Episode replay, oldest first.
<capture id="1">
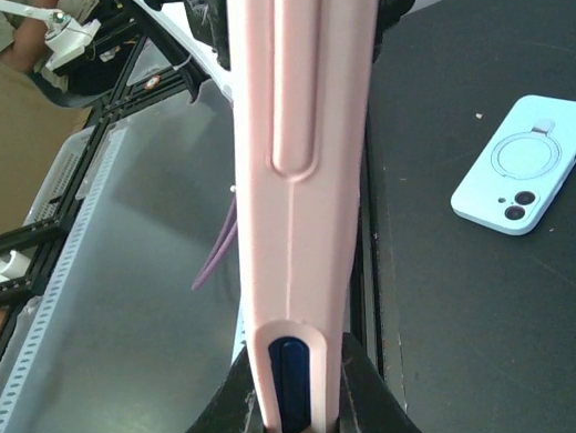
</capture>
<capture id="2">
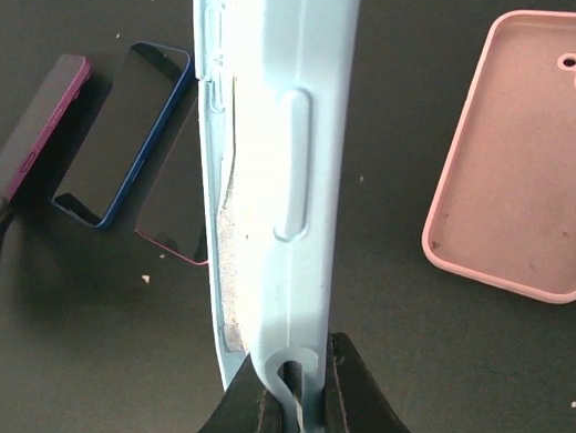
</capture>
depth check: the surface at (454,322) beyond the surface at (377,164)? no
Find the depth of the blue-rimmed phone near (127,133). about 321 millimetres
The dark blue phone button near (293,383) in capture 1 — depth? about 67 millimetres
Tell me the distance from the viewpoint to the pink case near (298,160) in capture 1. about 52 millimetres
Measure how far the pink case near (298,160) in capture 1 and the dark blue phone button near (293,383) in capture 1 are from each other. about 36 millimetres
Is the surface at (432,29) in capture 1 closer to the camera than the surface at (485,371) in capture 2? no
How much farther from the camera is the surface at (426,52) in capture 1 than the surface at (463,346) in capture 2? 352 millimetres
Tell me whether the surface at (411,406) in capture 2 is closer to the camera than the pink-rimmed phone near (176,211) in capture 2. yes
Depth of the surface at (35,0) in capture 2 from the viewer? about 439 millimetres
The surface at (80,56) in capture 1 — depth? about 1358 millimetres
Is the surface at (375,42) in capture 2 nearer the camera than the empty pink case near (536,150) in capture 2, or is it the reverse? the empty pink case near (536,150) in capture 2
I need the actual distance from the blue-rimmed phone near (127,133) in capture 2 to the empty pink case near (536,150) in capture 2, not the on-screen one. about 269 millimetres
